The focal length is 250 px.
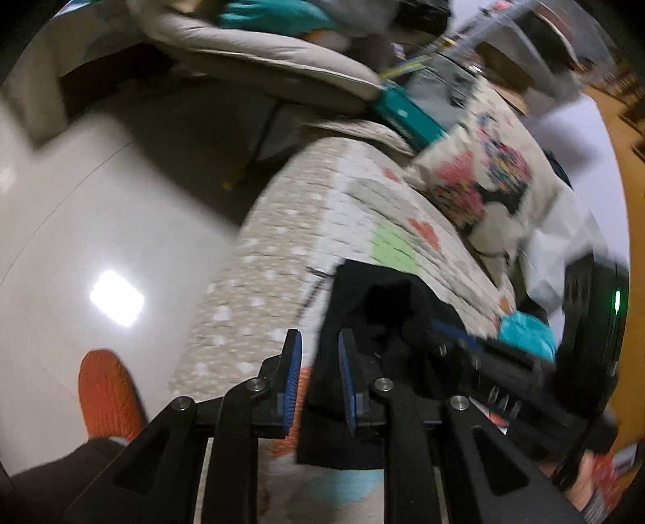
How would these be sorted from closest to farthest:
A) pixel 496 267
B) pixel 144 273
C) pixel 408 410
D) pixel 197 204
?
1. pixel 408 410
2. pixel 144 273
3. pixel 496 267
4. pixel 197 204

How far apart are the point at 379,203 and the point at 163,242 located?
47.6cm

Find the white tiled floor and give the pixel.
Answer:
[101,225]

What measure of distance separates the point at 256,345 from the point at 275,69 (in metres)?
0.43

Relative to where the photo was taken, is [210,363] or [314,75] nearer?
[210,363]

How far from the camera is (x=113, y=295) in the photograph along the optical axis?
1.236 feet

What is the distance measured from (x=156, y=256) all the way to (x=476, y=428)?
23.39 inches

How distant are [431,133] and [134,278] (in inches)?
28.52

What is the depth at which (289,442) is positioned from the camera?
0.512ft

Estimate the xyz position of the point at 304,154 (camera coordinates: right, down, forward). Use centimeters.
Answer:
(-3.0, -20.3, 39.4)

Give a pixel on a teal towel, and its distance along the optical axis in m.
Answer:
(524, 330), 0.413 m

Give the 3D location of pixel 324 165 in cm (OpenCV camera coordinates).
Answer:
(0.4, -16.1, 35.0)

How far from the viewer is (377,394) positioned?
0.07 meters

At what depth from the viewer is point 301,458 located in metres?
0.14

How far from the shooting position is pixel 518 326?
0.42 metres

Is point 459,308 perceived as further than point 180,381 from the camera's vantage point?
Yes

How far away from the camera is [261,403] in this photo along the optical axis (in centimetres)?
7.0

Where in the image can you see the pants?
(387,306)

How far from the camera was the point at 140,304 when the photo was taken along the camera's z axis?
40.8 centimetres

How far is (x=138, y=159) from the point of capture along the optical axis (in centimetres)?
51.0
